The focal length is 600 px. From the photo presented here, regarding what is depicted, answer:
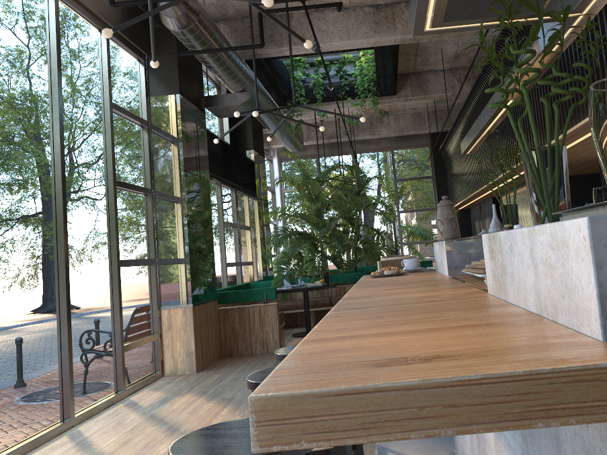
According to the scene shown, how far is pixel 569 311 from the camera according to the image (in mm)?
807

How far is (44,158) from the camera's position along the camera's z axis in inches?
203

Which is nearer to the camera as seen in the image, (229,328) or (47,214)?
(47,214)

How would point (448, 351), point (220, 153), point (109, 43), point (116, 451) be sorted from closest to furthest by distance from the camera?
point (448, 351) → point (116, 451) → point (109, 43) → point (220, 153)

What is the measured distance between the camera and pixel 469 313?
1109 millimetres

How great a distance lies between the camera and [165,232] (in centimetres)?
723

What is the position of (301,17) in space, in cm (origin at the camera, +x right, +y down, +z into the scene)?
(-3, -280, 785)

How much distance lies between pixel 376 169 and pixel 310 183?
415 centimetres

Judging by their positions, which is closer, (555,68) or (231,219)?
(555,68)

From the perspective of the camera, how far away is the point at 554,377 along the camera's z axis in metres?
0.58

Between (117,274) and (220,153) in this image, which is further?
(220,153)

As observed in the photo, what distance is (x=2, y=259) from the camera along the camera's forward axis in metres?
4.54

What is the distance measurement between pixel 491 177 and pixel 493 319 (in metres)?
8.17

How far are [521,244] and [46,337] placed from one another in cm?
470

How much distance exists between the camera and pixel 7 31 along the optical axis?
4762 mm

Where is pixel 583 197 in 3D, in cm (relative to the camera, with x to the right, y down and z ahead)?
(409, -42, 836)

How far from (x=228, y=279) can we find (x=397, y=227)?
587 cm

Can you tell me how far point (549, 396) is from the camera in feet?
1.91

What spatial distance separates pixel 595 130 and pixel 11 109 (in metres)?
4.77

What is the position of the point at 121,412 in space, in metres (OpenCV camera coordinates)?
(-1.57, 1.60, 5.54)

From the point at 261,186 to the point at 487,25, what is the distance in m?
8.87

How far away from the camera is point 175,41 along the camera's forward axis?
731cm

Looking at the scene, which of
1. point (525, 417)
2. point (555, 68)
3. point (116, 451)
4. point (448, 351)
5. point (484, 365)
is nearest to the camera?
point (525, 417)
